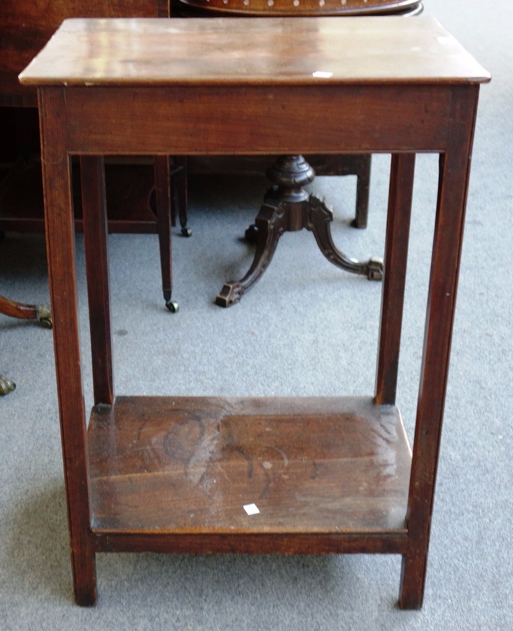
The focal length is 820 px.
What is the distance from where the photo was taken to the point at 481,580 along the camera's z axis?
135 centimetres

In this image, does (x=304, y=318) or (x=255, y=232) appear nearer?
(x=304, y=318)

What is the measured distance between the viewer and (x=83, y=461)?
3.83ft

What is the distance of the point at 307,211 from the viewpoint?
224 cm

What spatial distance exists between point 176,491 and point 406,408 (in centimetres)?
67

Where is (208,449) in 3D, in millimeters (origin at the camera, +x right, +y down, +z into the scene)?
(-81, 228, 1398)

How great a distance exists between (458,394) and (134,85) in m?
1.15

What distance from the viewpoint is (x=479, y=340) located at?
204 centimetres

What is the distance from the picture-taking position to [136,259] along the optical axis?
8.01 ft

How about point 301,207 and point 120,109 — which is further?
point 301,207

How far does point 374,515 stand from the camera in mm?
1253

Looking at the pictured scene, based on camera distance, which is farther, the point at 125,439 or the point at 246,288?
the point at 246,288

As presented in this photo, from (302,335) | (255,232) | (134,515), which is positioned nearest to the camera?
(134,515)

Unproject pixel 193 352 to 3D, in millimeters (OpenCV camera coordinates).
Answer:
(-151, 89, 1979)

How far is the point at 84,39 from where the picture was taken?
43.9 inches

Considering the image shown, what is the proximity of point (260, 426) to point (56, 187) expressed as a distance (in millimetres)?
630

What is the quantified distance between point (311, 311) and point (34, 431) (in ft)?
2.66

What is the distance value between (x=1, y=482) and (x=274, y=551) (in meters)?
0.60

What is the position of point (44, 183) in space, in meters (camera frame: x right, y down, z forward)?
(-0.26, -0.16, 1.00)

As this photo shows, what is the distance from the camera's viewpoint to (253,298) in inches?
87.9

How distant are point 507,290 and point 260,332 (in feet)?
2.35

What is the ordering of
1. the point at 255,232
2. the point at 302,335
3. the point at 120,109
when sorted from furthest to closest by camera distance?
the point at 255,232
the point at 302,335
the point at 120,109

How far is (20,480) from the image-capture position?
5.12ft
